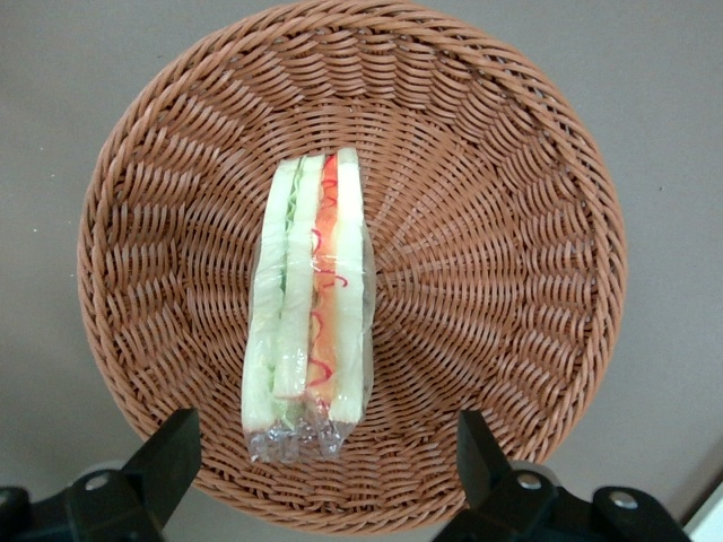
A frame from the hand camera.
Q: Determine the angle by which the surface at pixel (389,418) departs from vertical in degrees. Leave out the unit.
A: 88
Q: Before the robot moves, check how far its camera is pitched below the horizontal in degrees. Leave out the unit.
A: 80
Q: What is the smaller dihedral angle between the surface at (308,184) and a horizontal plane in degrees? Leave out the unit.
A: 46
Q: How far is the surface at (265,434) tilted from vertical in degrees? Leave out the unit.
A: 68
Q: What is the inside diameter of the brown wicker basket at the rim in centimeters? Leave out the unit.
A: 27
